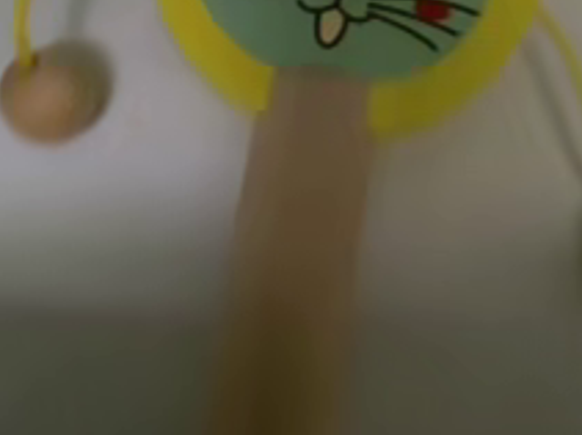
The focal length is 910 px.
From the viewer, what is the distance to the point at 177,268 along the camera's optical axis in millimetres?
117

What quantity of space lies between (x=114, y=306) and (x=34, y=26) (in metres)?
0.04

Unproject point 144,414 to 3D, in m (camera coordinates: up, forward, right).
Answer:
(-0.024, 0.113, -0.018)

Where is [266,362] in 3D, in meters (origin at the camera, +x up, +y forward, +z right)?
(-0.017, 0.107, -0.003)

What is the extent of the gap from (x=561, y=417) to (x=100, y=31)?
0.08 metres

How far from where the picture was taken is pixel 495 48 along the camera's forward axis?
0.390 ft

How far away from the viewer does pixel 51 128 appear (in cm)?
11.8

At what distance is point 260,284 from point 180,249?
1.4 centimetres

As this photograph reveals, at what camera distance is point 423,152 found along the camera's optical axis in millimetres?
124

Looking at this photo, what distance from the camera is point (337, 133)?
0.372ft

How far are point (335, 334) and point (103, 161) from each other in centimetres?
3.8

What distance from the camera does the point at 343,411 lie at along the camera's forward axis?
0.12 m

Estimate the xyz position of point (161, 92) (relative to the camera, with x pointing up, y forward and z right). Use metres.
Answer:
(0.017, 0.122, -0.017)

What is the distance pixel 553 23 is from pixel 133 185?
6.5cm

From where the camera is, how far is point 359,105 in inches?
4.52

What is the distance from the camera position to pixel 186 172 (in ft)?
0.39

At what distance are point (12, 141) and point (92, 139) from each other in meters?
0.01

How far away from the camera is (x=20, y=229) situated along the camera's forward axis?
116 millimetres
